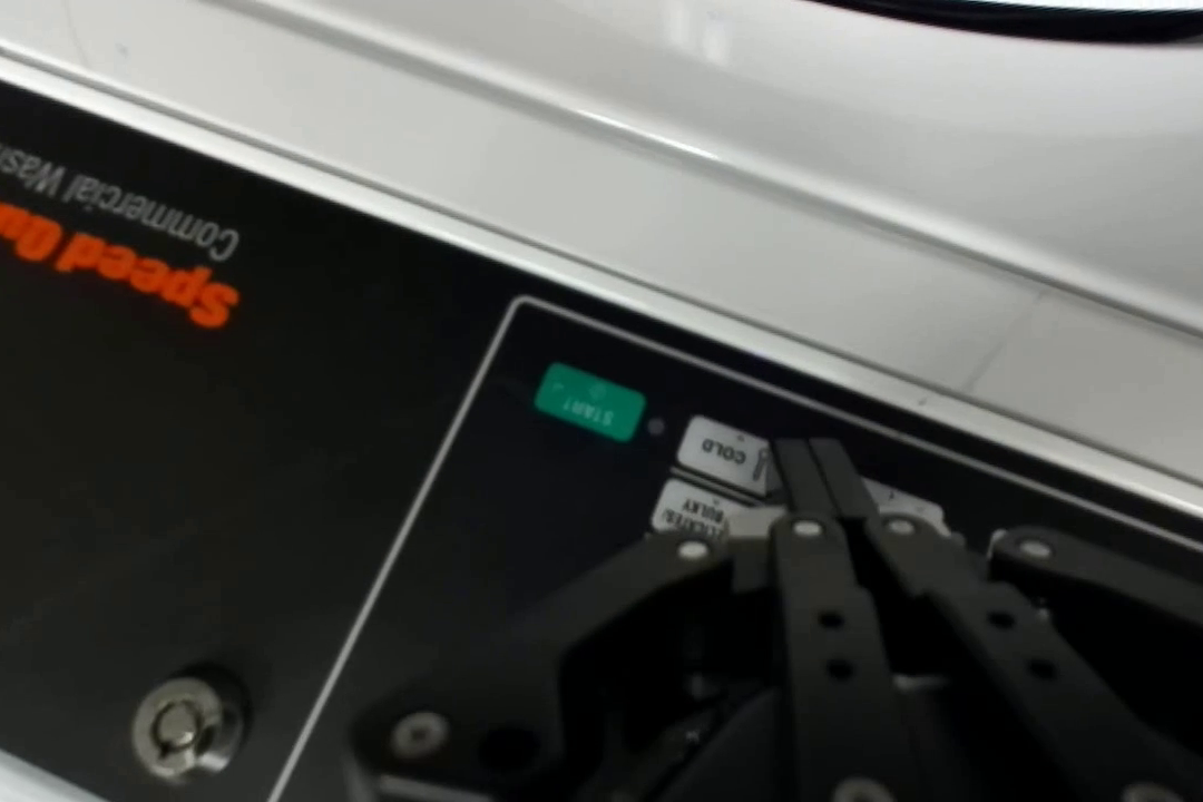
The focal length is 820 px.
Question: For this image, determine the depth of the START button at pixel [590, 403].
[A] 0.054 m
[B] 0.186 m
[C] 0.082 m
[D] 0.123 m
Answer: B

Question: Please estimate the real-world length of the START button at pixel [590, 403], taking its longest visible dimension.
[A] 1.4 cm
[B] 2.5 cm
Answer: B

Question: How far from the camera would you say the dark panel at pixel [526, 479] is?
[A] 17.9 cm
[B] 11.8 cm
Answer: A

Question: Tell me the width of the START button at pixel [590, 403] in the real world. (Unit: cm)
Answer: 1.3 cm

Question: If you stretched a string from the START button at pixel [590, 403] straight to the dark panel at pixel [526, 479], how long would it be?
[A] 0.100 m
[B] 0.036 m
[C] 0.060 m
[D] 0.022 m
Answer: D

